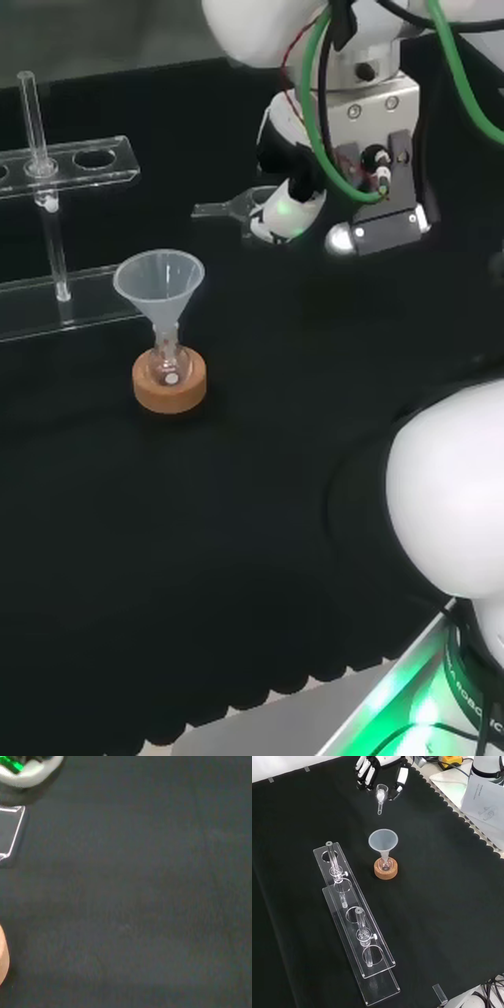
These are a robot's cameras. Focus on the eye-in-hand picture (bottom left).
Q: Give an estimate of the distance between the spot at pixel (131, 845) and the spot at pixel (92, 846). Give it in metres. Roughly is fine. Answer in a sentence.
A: The straight-line distance between the spot at pixel (131, 845) and the spot at pixel (92, 846) is 0.05 m.
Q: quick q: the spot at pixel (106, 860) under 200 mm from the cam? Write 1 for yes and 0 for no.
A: 0
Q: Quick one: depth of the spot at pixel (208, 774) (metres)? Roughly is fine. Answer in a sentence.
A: In camera coordinates, the spot at pixel (208, 774) has a depth of 0.57 m.
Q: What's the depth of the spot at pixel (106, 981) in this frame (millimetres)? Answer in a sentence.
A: From the lens, the spot at pixel (106, 981) is about 325 mm away.
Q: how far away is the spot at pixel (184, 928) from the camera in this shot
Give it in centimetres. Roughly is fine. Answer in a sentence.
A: Looking through the camera, the spot at pixel (184, 928) is about 37 cm away.
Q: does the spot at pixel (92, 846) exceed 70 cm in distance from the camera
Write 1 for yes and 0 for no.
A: 0
